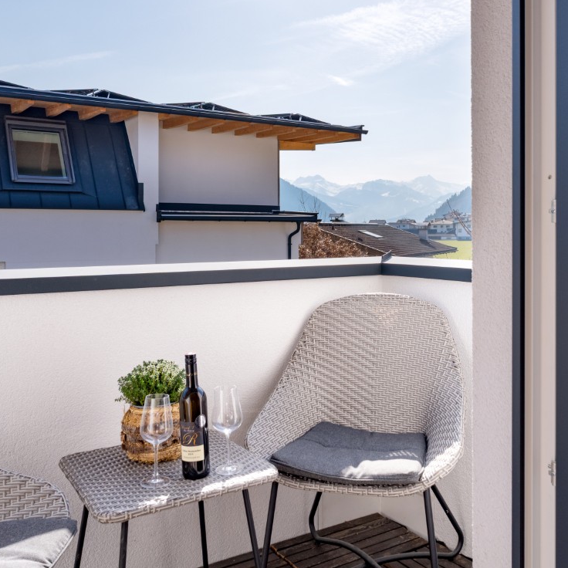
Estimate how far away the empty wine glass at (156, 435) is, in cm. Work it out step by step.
Edges: (155, 393), (155, 487)
Real size: about 23.8 cm
Size in the image = 487 - 393 = 94 px
Focal length: about 630 px
Distance from the camera = focal length * real size / size in the image = 630 * 23.8 / 94 = 159.5 cm
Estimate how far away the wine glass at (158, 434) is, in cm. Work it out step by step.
Edges: (156, 393), (156, 487)
Real size: about 23.9 cm
Size in the image = 487 - 393 = 94 px
Distance from the camera = focal length * real size / size in the image = 630 * 23.9 / 94 = 160.2 cm
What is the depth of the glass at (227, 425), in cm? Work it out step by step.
Edges: (227, 387), (223, 475)
Real size: about 23.6 cm
Size in the image = sqrt((227 - 223)^2 + (475 - 387)^2) = 88 px
Distance from the camera = focal length * real size / size in the image = 630 * 23.6 / 88 = 169.0 cm
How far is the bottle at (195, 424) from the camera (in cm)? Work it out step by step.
Edges: (190, 353), (196, 479)
Real size: about 32.9 cm
Size in the image = sqrt((196 - 190)^2 + (479 - 353)^2) = 126 px
Distance from the camera = focal length * real size / size in the image = 630 * 32.9 / 126 = 164.5 cm
